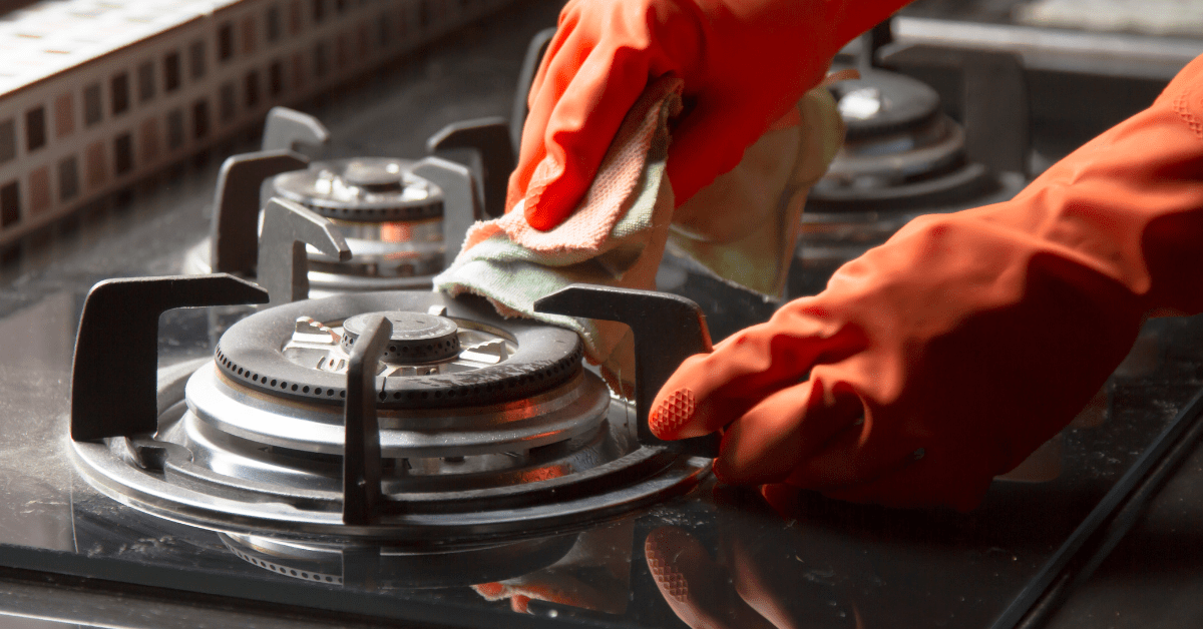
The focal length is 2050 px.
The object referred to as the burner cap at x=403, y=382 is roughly 127 mm long.
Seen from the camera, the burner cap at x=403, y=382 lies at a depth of 685 mm.
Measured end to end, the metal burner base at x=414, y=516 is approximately 197 mm.
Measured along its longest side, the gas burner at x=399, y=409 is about 215 mm.
